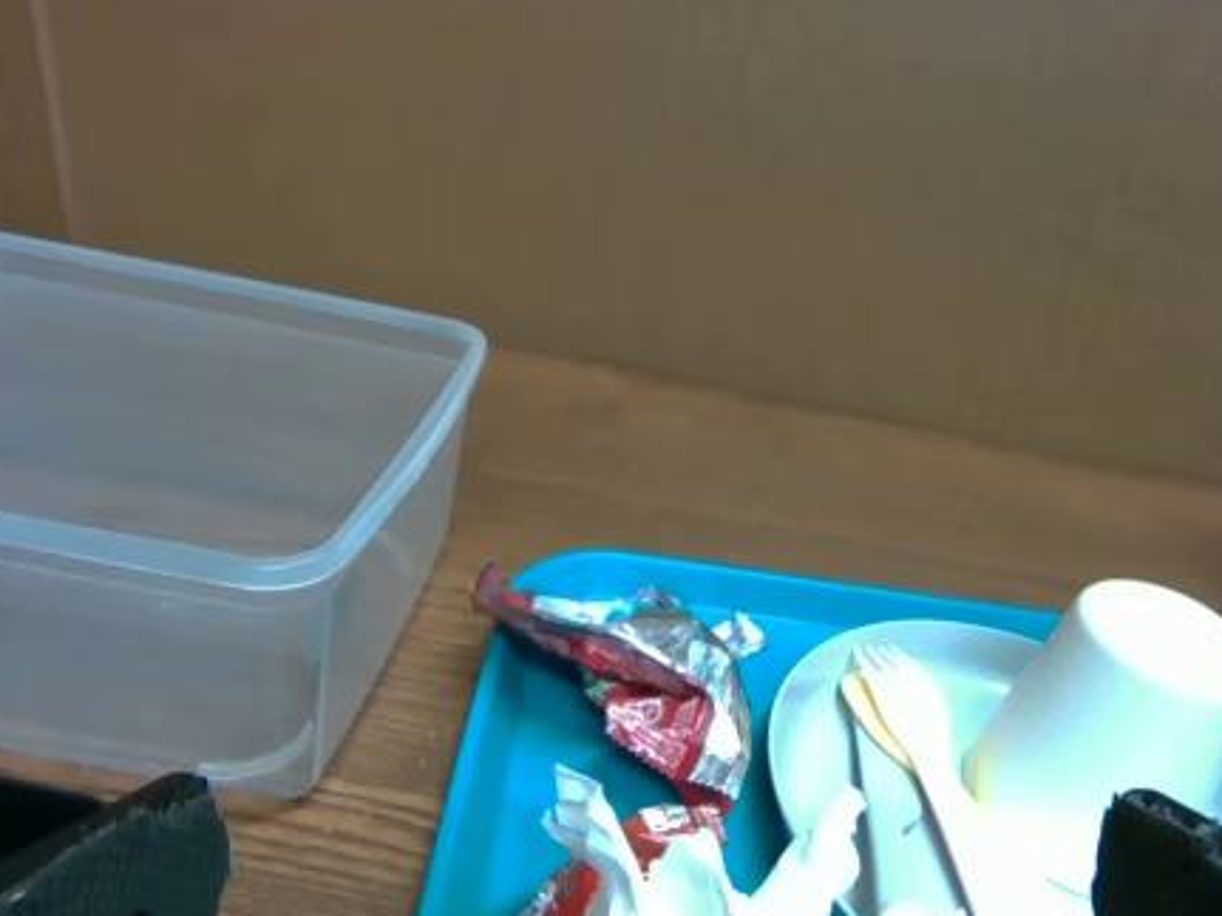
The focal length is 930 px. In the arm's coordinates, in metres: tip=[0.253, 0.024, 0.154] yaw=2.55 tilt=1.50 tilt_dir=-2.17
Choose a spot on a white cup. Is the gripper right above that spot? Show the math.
White cup: pixel (1129, 704)
Spot straight below the gripper: below the picture
Gap right in the picture ≈ 0.158 m
Gap up in the picture ≈ 0.143 m
Picture right, in the arm's axes = (cos(yaw), sin(yaw)) = (cos(2.55), sin(2.55)) = (-0.830, 0.558)
Picture up, in the arm's axes = (-sin(yaw), cos(yaw)) = (-0.558, -0.830)
Move = gap right · picture right + gap up · picture up = 0.158 · (-0.830, 0.558) + 0.143 · (-0.558, -0.830) = (-0.211, -0.031) m
Target = tip + move = (0.253, 0.024) + (-0.211, -0.031) = (0.042, -0.007) m
Length of the move = √((-0.211)² + (-0.031)²) = 0.213 m
Lined up (within 0.02 m)? 0.213 ≥ 0.02, so no
